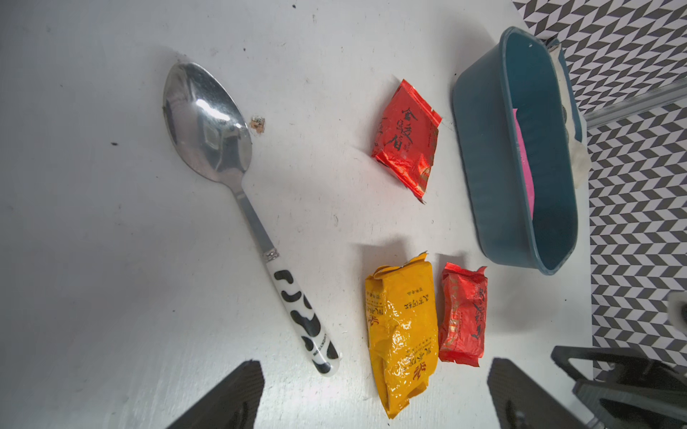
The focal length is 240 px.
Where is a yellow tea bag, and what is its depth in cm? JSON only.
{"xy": [399, 289], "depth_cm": 18.2}
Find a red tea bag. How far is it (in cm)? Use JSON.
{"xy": [461, 331], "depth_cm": 23.6}
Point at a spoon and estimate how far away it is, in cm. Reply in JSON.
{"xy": [206, 124], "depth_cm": 11.7}
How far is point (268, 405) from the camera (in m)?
0.14
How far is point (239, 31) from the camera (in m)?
0.15
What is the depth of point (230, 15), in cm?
14.5
